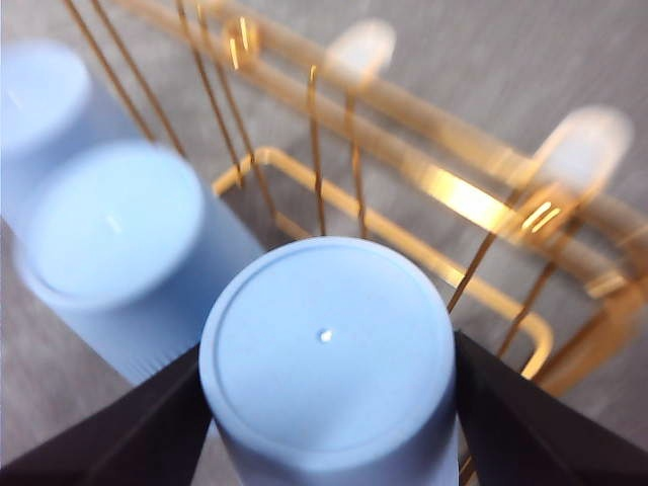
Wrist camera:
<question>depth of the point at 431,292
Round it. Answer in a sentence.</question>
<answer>Along the camera's viewing axis, the point at 431,292 is 10 cm out.</answer>
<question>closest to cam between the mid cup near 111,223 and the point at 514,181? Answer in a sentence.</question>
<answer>From the camera's viewpoint, the closer of the mid cup near 111,223 and the point at 514,181 is the mid cup near 111,223.</answer>
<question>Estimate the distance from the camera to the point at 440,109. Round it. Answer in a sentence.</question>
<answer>The estimated depth of the point at 440,109 from the camera is 33 cm.</answer>
